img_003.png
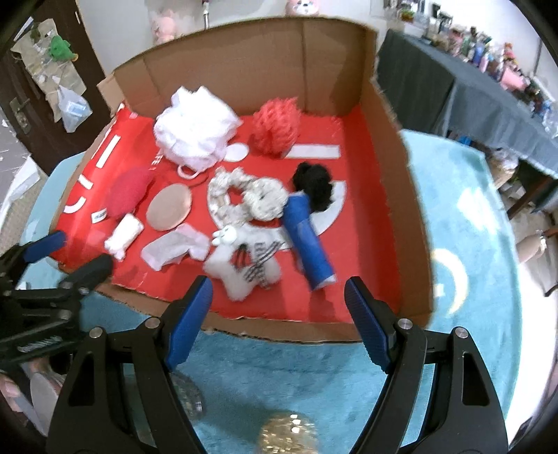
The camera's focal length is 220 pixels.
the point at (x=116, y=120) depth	23 cm.
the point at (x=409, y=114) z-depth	65 cm.
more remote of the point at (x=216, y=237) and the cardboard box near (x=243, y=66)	The cardboard box near (x=243, y=66).
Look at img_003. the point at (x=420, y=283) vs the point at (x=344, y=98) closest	The point at (x=420, y=283).
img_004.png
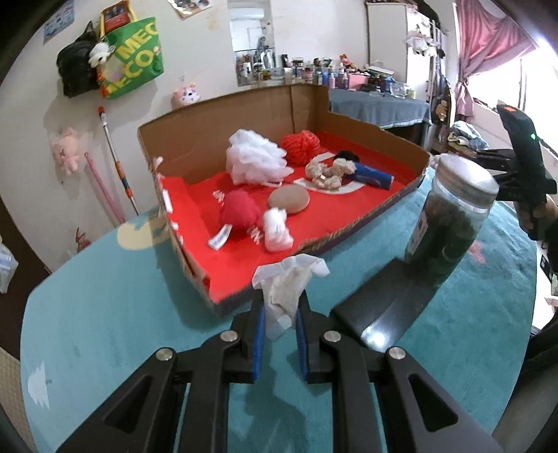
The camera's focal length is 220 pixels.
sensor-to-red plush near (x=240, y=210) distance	23 cm.
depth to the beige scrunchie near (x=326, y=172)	31 cm.
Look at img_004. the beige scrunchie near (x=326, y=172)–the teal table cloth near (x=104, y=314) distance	36 cm.
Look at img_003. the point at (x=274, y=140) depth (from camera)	20 cm.
